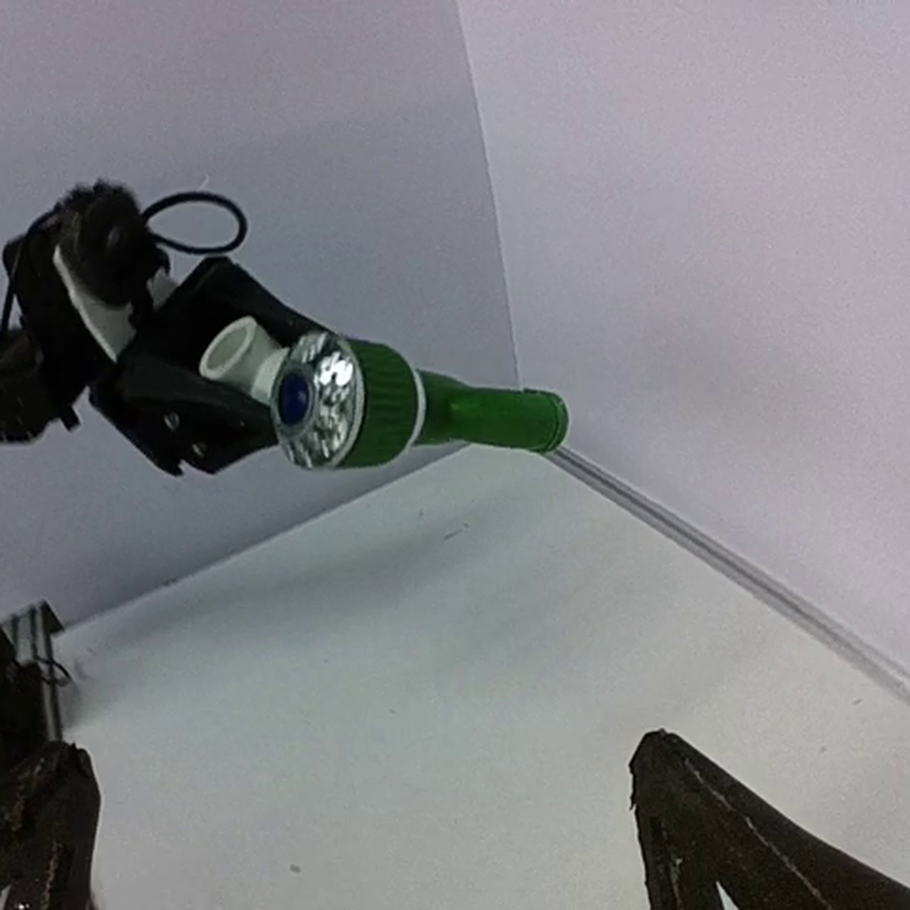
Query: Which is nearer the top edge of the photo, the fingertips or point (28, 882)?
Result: the fingertips
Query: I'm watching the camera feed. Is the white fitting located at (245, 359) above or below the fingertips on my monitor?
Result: above
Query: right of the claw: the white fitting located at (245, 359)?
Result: no
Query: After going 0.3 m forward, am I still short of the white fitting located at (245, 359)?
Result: no
